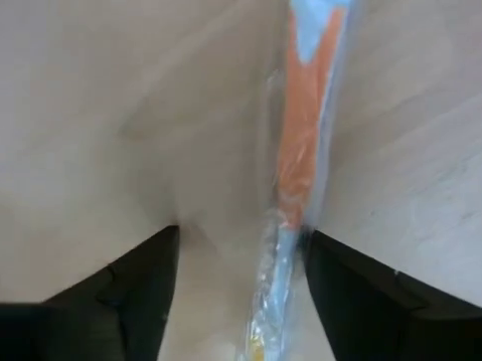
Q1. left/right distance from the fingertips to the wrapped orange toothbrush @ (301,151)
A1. right 1.5 centimeters

